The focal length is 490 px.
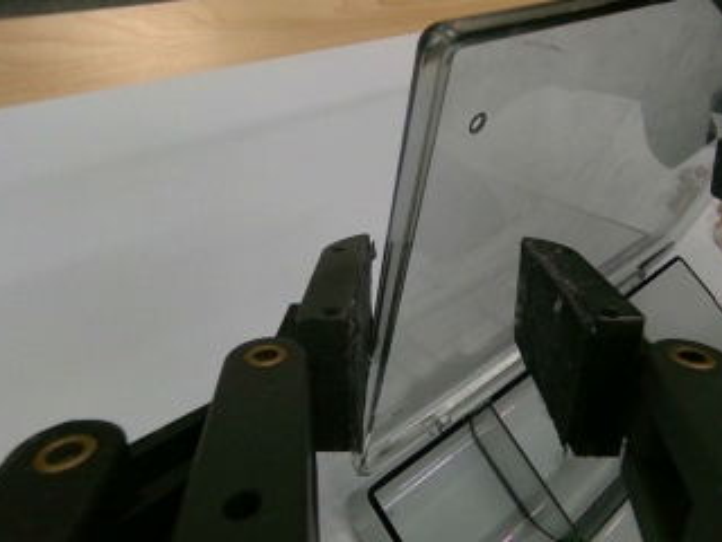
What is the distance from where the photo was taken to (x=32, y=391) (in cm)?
17.3

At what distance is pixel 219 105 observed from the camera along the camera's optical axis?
24.9cm

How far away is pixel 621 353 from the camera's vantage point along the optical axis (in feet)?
0.220

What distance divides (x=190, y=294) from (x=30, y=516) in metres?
0.152

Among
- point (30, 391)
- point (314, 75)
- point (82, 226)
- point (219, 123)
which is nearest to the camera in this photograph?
point (30, 391)

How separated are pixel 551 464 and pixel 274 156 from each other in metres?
0.189

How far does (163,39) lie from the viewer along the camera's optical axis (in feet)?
0.926

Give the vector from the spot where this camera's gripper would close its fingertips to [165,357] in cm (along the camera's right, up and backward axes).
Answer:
(-9.0, -3.0, -7.7)

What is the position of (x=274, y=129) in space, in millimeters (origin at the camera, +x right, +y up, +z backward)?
(-43, 71, -250)

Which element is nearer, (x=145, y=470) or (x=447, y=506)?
(x=145, y=470)

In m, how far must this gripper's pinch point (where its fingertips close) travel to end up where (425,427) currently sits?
0.063

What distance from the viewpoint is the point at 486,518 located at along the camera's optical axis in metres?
0.186

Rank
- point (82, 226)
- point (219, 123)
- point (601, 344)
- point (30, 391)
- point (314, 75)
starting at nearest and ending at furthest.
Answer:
1. point (601, 344)
2. point (30, 391)
3. point (82, 226)
4. point (219, 123)
5. point (314, 75)

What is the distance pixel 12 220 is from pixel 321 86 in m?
0.158

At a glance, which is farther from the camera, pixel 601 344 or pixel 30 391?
pixel 30 391

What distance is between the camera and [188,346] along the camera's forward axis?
0.627 feet

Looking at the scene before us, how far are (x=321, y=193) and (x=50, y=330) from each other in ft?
0.403

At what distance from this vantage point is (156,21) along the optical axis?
28.7 cm

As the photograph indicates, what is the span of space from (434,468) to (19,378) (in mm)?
151

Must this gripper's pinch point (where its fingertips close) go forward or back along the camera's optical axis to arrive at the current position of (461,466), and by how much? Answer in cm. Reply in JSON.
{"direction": "forward", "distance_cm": 8.3}

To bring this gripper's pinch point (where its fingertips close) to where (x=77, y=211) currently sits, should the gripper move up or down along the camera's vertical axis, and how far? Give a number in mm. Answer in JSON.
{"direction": "up", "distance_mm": 26}

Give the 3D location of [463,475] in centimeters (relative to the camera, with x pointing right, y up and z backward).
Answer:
(4.1, -8.1, -19.2)

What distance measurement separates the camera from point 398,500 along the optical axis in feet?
0.599

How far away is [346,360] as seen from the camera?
0.079 m

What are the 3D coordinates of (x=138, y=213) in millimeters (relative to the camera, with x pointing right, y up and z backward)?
(-93, 24, -212)

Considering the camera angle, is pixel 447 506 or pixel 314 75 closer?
pixel 447 506
